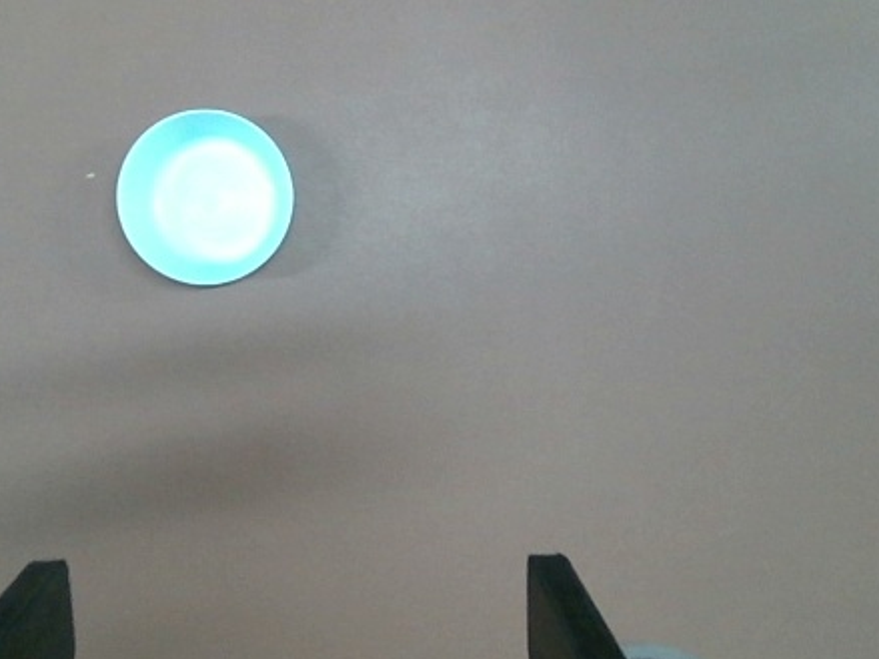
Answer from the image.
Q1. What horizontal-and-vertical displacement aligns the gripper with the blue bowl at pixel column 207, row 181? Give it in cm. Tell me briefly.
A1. Jog 9.1 centimetres to the left and 9.1 centimetres up.

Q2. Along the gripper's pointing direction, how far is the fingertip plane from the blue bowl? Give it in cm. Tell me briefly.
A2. I'd say 42.1 centimetres.

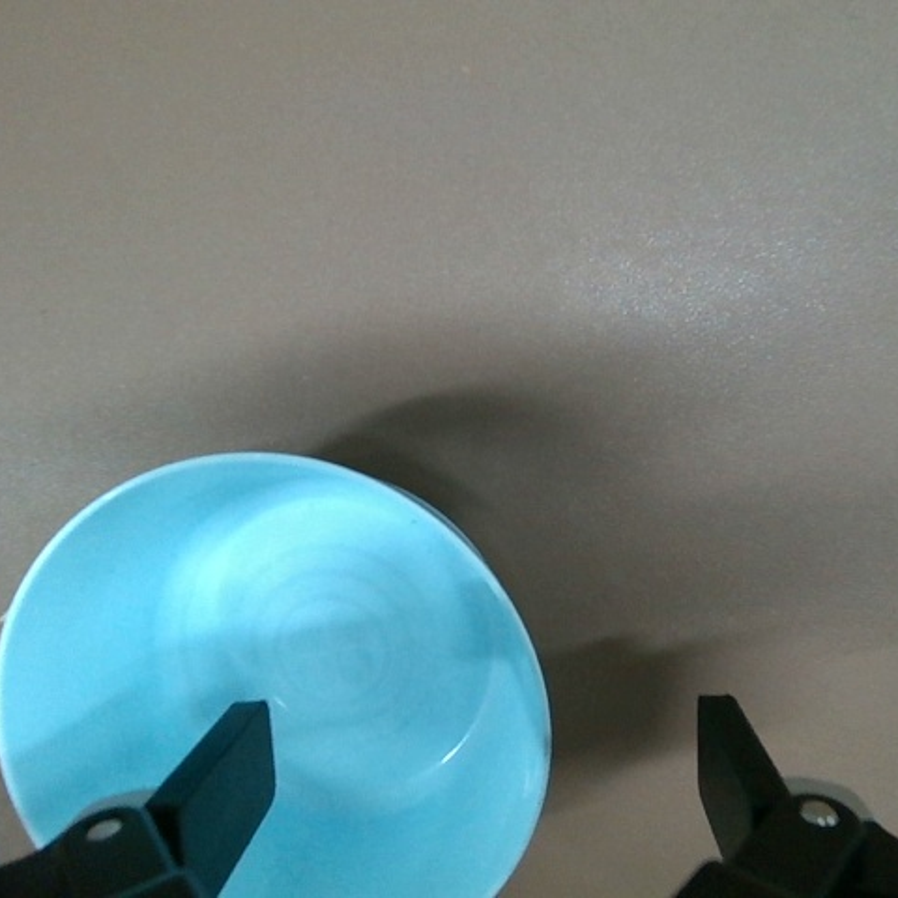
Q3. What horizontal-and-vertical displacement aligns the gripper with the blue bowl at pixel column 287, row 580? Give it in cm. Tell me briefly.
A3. Jog 5.6 centimetres to the left and 2.1 centimetres up.

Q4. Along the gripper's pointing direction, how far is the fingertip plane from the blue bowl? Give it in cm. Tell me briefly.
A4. I'd say 3.6 centimetres.

